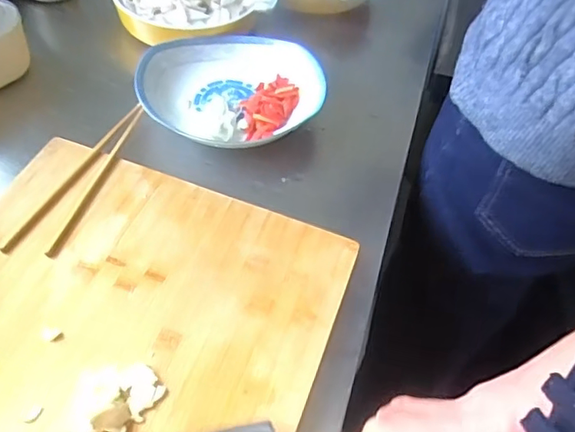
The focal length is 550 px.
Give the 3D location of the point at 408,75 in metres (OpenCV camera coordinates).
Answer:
(0.165, -0.192, 0.765)

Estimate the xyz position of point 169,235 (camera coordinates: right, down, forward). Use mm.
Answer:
(-117, 19, 540)

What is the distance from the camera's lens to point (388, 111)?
0.712 metres

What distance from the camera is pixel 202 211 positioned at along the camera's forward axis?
0.563 meters

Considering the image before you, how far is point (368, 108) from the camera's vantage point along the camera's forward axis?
0.706m

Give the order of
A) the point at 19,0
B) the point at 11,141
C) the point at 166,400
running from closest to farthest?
the point at 166,400
the point at 11,141
the point at 19,0

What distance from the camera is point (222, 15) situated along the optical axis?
0.729 metres

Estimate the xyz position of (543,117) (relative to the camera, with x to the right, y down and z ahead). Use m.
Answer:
(0.223, -0.085, 0.489)

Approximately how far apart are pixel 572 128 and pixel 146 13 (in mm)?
528

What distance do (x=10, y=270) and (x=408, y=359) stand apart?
45.6 centimetres

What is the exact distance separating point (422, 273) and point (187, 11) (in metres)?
0.450

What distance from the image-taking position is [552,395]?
7.72 inches

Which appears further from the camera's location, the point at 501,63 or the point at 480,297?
the point at 480,297

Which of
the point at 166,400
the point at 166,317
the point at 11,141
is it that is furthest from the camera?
the point at 11,141

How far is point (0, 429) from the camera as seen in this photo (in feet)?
1.349

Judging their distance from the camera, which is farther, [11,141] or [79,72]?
[79,72]

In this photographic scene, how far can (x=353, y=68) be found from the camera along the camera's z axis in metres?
0.752

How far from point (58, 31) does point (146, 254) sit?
470 mm

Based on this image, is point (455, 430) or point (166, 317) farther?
point (166, 317)

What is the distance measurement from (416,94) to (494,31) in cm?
22.8

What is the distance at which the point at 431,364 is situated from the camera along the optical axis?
2.203ft

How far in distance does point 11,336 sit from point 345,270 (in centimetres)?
30.2

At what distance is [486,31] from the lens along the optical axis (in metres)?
0.525
